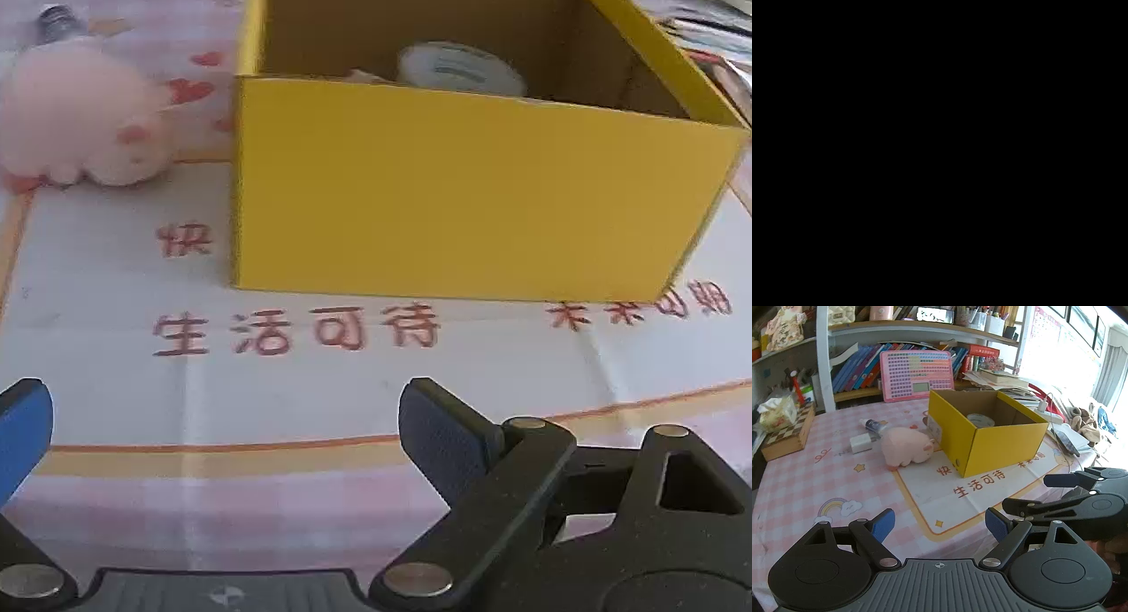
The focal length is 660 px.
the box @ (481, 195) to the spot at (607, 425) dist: 12.8 cm
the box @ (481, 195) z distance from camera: 29.0 cm
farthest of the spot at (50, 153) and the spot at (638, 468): the spot at (50, 153)
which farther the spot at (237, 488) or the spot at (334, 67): the spot at (334, 67)
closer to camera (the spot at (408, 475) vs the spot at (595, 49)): the spot at (408, 475)
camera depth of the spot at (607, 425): 30.8 cm
